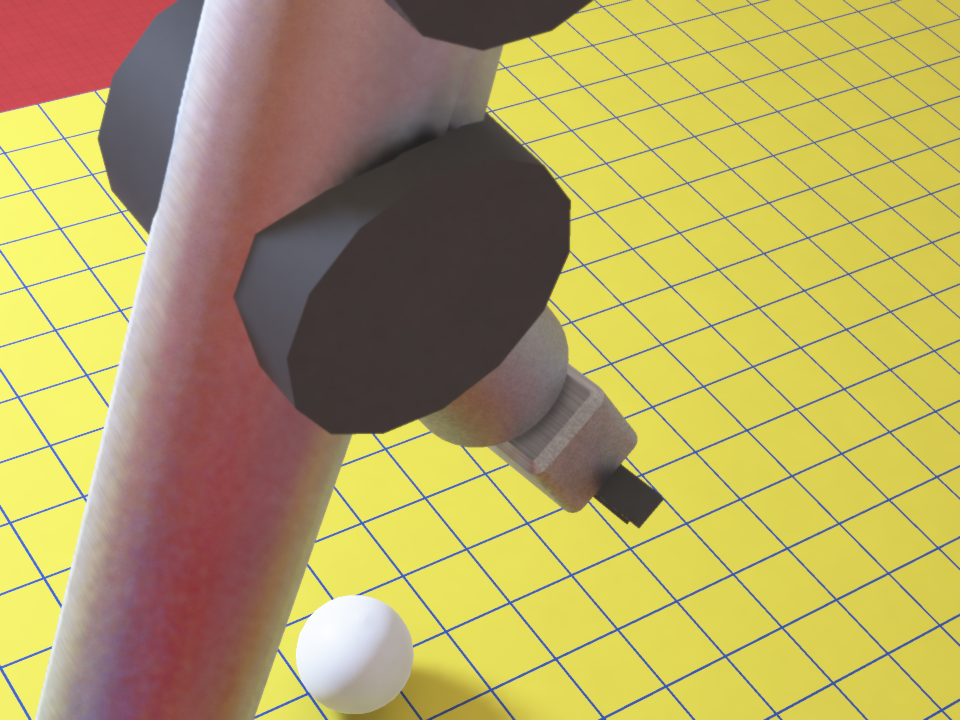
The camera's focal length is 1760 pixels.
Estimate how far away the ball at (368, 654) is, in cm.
106.8
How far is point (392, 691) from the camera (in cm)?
106.3
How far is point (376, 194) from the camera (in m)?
0.50
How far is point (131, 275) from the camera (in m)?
1.35
